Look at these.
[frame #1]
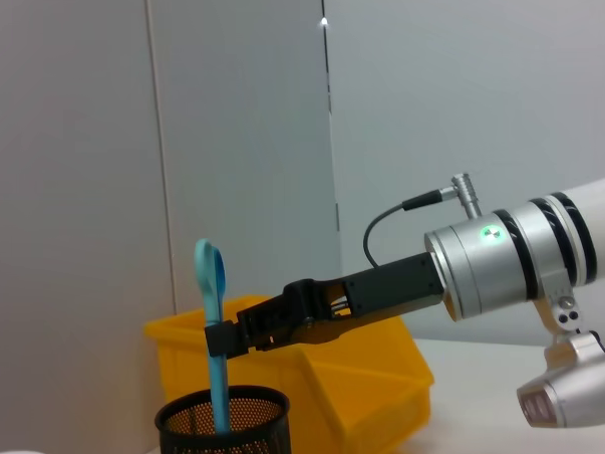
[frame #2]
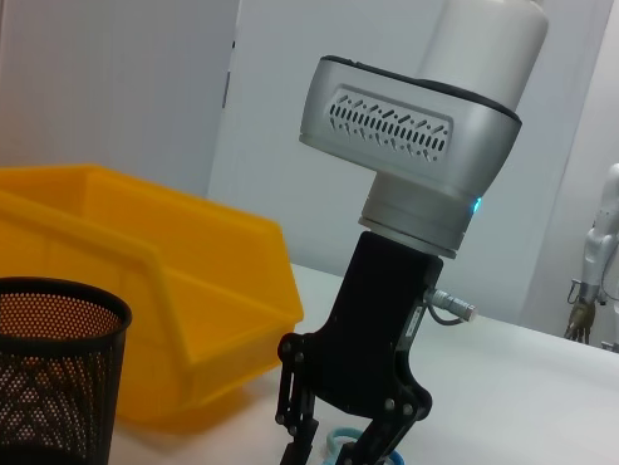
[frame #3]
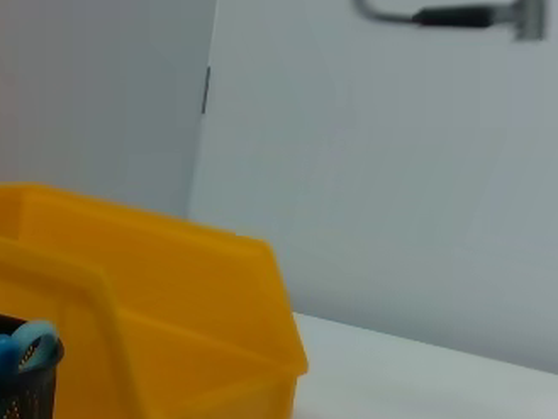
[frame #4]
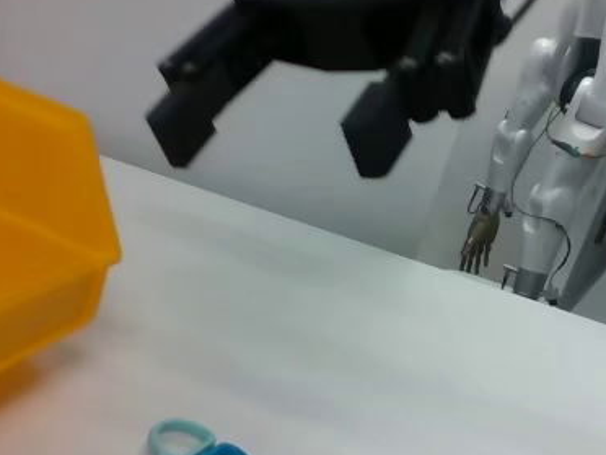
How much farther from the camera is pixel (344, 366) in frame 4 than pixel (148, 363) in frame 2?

144 millimetres

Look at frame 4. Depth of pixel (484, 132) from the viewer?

approximately 2553 millimetres

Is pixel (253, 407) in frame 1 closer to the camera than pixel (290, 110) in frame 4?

yep

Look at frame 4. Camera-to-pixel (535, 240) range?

approximately 1871 millimetres

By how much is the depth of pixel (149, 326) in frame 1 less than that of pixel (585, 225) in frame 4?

1442 millimetres

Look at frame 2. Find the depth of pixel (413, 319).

approximately 399 millimetres

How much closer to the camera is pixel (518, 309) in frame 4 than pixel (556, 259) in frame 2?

1812 millimetres

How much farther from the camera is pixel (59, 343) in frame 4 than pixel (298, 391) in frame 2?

97 millimetres

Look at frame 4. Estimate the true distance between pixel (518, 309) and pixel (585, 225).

approximately 1272 millimetres

